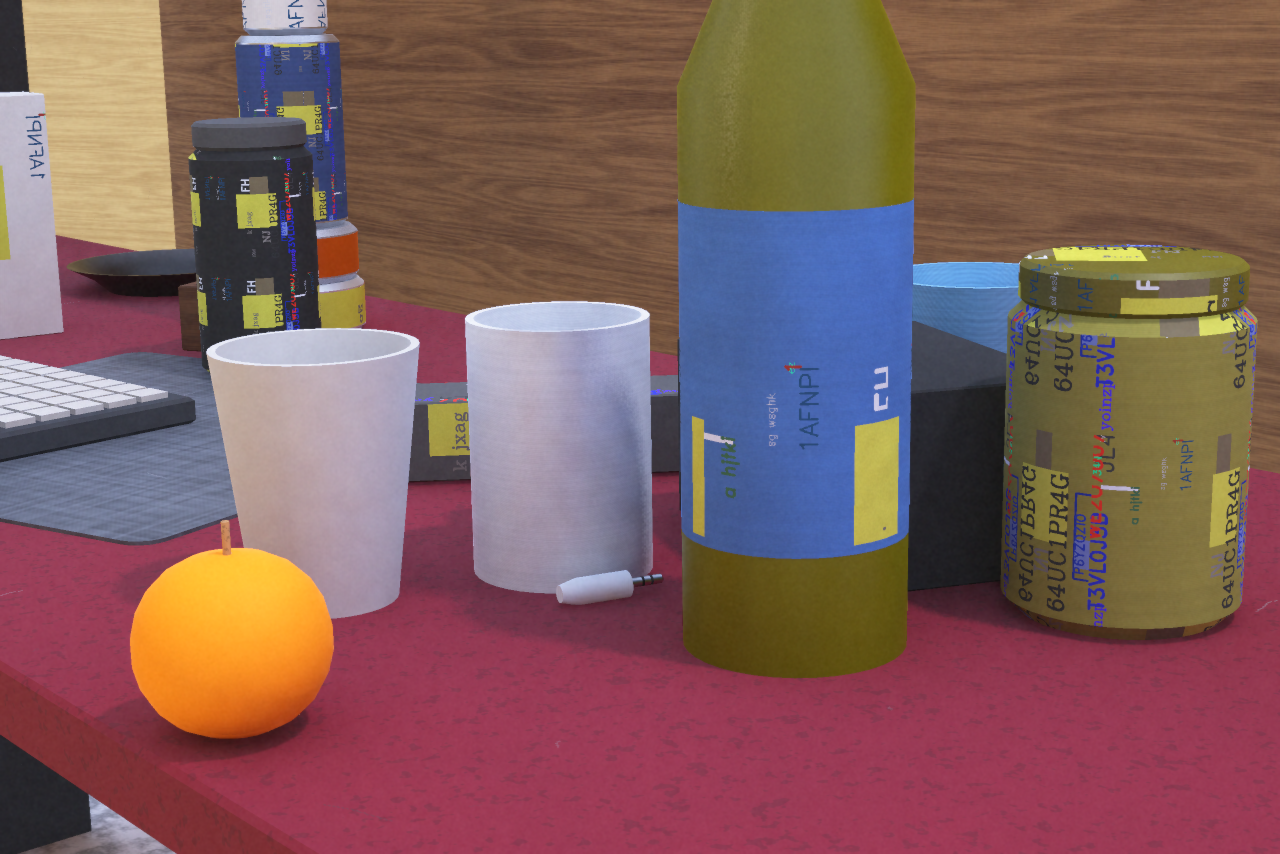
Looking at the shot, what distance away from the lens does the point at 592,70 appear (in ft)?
4.723

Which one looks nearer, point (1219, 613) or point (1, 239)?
point (1219, 613)

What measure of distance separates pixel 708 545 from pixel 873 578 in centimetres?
5.4

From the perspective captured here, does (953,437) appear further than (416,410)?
No

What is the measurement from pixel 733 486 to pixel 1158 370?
0.143 m

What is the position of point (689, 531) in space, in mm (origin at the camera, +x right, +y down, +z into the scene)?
(16, 34, 634)

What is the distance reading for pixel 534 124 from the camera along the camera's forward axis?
1.503 metres

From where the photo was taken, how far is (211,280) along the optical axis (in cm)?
108.8

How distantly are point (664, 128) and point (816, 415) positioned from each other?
32.19 inches

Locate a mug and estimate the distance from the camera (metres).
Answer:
(559, 442), 0.697 metres

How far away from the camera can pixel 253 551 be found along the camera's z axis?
57.7 centimetres

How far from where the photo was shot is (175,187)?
1.969 meters

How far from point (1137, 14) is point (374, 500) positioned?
1.968 feet

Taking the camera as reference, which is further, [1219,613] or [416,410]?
[416,410]

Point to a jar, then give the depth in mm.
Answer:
(253, 228), 1075 mm

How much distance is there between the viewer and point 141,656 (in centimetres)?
55.8

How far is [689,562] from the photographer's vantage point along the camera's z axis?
0.637 metres

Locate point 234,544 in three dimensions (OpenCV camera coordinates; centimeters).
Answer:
(-16.4, 4.8, 78.0)

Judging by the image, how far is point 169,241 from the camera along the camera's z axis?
5064 mm
